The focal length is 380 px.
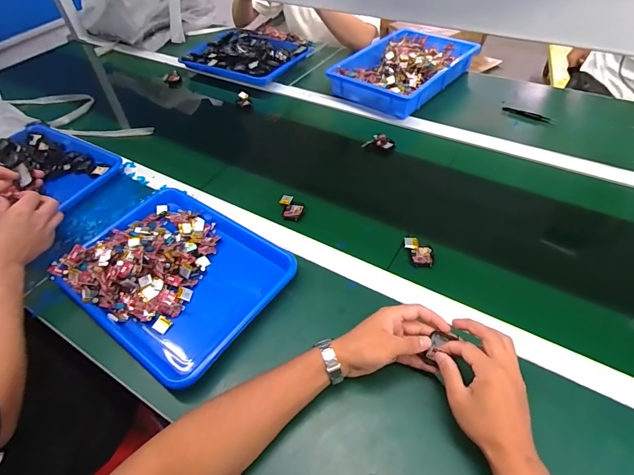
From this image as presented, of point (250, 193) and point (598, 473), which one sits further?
point (250, 193)

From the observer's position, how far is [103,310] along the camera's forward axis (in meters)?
0.55

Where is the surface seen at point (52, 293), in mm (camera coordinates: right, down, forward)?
(-433, 93, 614)

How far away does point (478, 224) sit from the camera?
812mm

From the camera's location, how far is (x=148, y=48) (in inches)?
46.08

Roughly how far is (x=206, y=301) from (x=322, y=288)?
17.7 cm

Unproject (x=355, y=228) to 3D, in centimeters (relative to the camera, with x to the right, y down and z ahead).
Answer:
(6.6, -1.6, 64.6)

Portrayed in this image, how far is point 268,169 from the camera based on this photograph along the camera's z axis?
1.33 meters

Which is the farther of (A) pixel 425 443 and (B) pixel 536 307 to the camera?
(B) pixel 536 307

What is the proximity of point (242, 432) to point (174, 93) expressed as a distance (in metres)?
1.22

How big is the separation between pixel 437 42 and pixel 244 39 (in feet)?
1.81

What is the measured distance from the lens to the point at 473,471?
15.90 inches

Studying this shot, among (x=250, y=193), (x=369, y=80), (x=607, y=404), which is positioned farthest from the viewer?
(x=369, y=80)

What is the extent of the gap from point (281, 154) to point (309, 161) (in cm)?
10.2

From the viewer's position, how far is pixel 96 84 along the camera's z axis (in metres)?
1.34

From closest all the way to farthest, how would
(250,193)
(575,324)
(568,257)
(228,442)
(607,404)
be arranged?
(228,442), (607,404), (575,324), (250,193), (568,257)

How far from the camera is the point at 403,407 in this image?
45.2 cm

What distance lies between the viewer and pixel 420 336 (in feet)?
1.50

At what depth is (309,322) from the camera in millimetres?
543

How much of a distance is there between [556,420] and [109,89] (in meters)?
1.63

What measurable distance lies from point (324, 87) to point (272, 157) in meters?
0.32

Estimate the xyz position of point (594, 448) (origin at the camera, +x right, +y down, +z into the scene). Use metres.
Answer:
(0.315, 0.239, 0.425)

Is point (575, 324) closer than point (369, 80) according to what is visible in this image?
Yes
